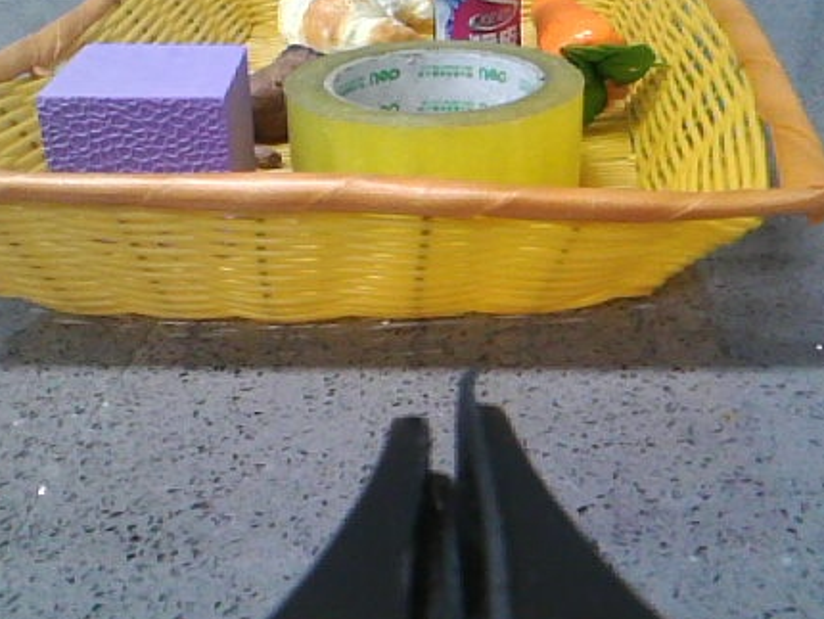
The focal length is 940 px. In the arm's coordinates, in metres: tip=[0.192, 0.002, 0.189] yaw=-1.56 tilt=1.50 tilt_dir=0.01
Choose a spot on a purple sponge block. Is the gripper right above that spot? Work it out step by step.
Purple sponge block: pixel (146, 108)
Spot straight below the gripper: below the picture
Offset right in the picture ≈ -0.097 m
Offset up in the picture ≈ 0.203 m
Picture right, in the arm's axes = (cos(yaw), sin(yaw)) = (cos(-1.56), sin(-1.56)) = (0.011, -1.000)
Picture up, in the arm's axes = (-sin(yaw), cos(yaw)) = (1.000, 0.011)
Move = offset right × picture right + offset up × picture up = -0.097 × (0.011, -1.000) + 0.203 × (1.000, 0.011) = (0.202, 0.099) m
New position = tip + move = (0.192, 0.002) + (0.202, 0.099) = (0.394, 0.101) m
Distance to move = √(0.202² + 0.099²) = 0.225 m
Lined up (within 0.02 m)? 0.225 ≥ 0.02, so no
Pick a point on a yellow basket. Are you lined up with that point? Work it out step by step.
Yellow basket: pixel (307, 240)
Spot straight below the gripper: below the picture
Offset right in the picture ≈ -0.040 m
Offset up in the picture ≈ 0.146 m
Picture right, in the arm's axes = (cos(yaw), sin(yaw)) = (cos(-1.56), sin(-1.56)) = (0.011, -1.000)
Picture up, in the arm's axes = (-sin(yaw), cos(yaw)) = (1.000, 0.011)
Move = offset right × picture right + offset up × picture up = -0.040 × (0.011, -1.000) + 0.146 × (1.000, 0.011) = (0.146, 0.042) m
New position = tip + move = (0.192, 0.002) + (0.146, 0.042) = (0.338, 0.044) m
Distance to move = √(0.146² + 0.042²) = 0.152 m
Lined up (within 0.02 m)? 0.152 ≥ 0.02, so no
